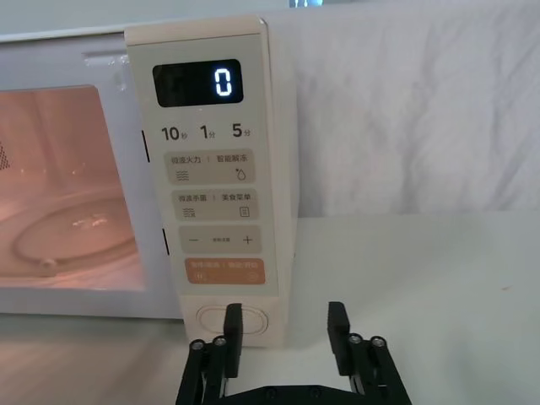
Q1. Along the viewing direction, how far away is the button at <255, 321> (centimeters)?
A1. 25.6

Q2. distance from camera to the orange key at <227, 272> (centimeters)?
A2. 24.0

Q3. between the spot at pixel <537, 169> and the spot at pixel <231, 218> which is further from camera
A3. spot at pixel <537, 169>

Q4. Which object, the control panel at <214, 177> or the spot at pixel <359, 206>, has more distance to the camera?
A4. spot at pixel <359, 206>

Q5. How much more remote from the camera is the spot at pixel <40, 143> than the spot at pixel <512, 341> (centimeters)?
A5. 24.7

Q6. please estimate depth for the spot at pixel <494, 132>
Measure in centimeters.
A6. 50.9

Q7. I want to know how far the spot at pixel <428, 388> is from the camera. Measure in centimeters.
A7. 24.1

